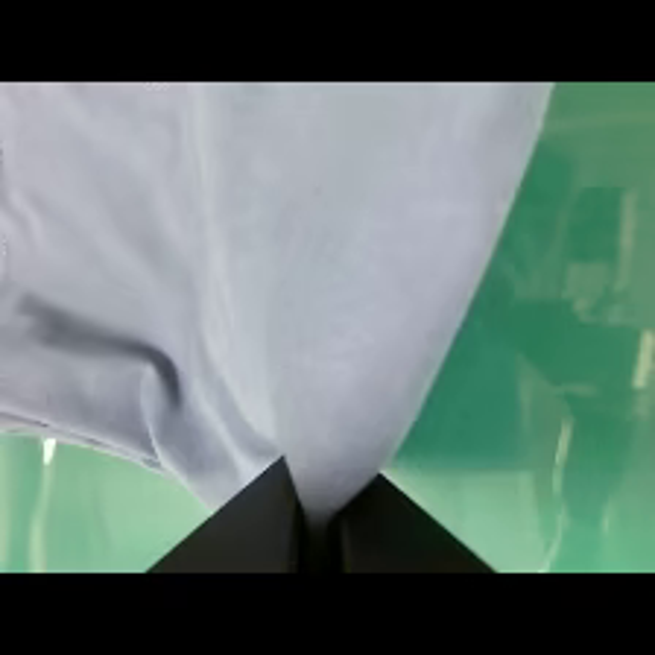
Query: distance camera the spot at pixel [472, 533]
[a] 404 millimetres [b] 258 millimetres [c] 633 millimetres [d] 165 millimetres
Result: b
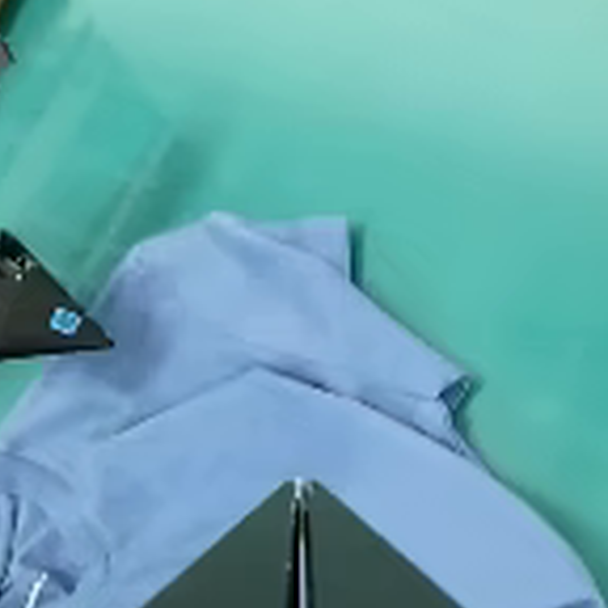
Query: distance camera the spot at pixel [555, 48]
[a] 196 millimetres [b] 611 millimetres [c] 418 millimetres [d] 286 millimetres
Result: b
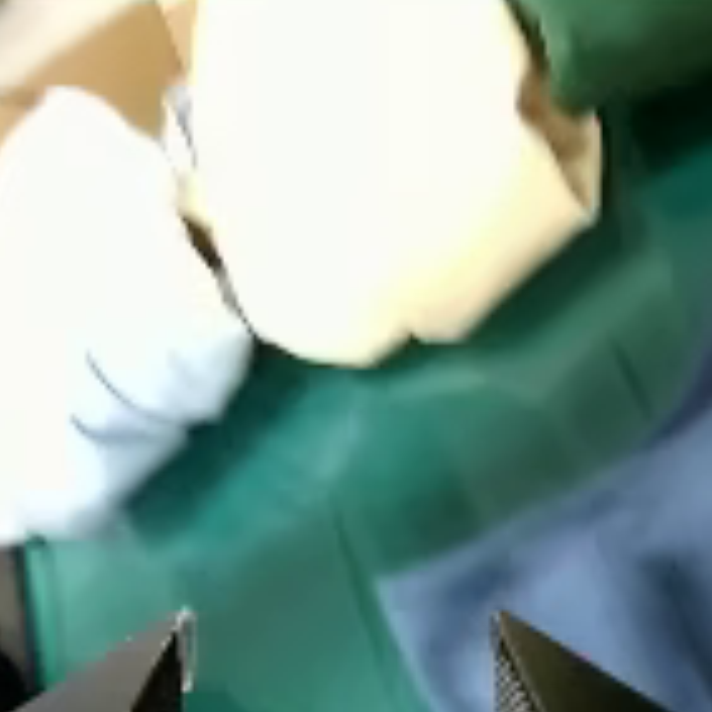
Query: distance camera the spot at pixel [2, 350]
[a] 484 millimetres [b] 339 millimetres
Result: a
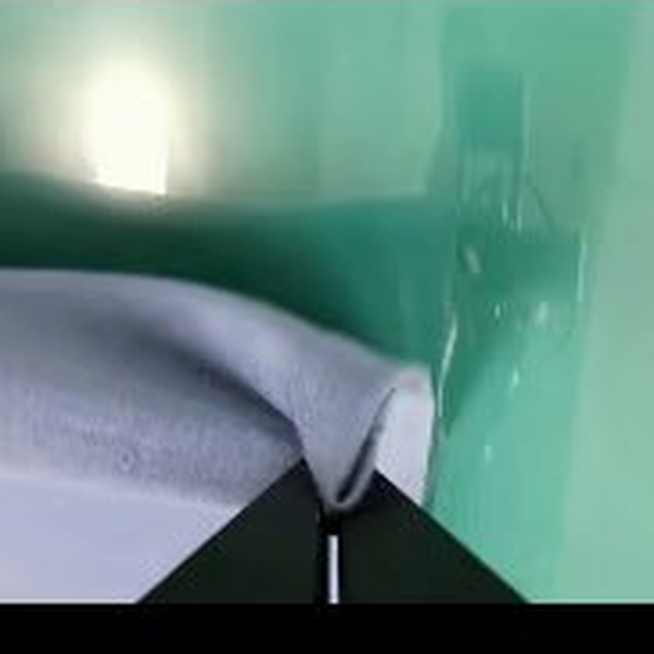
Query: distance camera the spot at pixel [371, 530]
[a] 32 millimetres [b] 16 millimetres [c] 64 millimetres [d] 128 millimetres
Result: d
